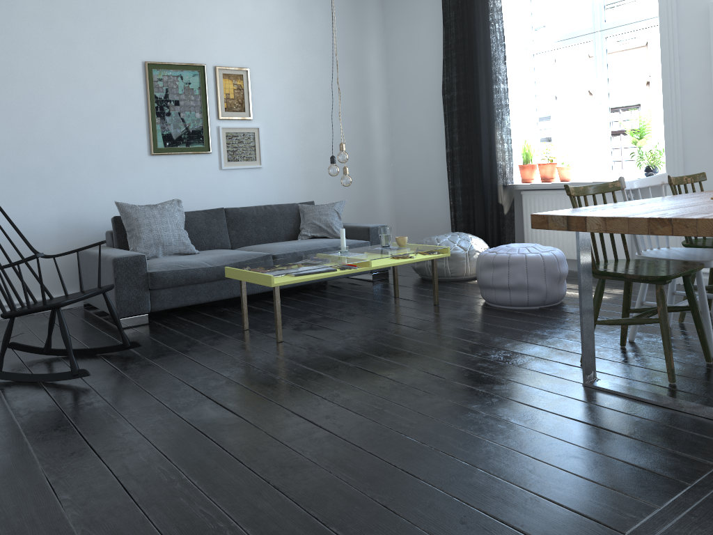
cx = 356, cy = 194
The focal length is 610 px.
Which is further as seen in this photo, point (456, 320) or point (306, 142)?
point (306, 142)

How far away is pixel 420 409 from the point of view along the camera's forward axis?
2.38 m

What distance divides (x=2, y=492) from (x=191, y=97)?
13.5 ft

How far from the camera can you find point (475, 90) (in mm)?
5770

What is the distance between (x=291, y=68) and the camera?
6216 mm

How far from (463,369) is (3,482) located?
184 centimetres

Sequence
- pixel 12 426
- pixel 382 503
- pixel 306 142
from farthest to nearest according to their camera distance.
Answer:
pixel 306 142
pixel 12 426
pixel 382 503

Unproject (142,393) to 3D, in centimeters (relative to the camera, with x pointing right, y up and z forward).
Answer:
(-96, -90, 275)

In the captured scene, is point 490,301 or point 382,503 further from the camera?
point 490,301

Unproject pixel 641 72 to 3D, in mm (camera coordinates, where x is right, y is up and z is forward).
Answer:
(2378, 1014, 5114)

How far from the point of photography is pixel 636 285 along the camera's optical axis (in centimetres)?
452

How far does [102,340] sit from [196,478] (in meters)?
2.17

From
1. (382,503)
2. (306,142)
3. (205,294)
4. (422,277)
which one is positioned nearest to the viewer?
(382,503)

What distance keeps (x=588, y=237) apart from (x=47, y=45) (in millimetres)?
4349

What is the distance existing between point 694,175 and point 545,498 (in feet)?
8.51

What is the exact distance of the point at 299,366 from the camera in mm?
3031

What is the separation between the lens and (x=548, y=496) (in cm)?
170

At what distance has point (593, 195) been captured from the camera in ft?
9.77

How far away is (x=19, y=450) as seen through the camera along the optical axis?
2219 millimetres

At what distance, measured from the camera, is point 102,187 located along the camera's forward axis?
16.7 ft

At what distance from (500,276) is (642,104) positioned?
2237mm

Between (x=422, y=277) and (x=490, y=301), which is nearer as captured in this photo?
(x=490, y=301)

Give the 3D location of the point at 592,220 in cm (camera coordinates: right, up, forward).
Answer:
(90, -10, 235)
